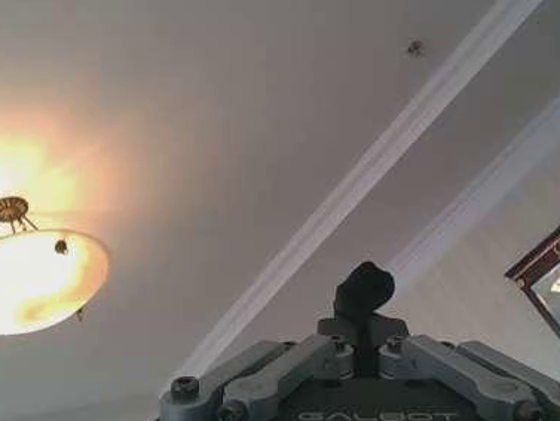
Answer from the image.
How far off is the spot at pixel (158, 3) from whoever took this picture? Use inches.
75.5 in.
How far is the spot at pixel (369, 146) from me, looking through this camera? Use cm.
307.9 cm.
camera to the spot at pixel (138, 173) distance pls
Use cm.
246.1 cm.
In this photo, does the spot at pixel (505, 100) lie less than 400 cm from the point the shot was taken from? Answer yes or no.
Yes.
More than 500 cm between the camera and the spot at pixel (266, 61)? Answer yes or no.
No.
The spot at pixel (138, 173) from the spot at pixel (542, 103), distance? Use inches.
92.1 in.
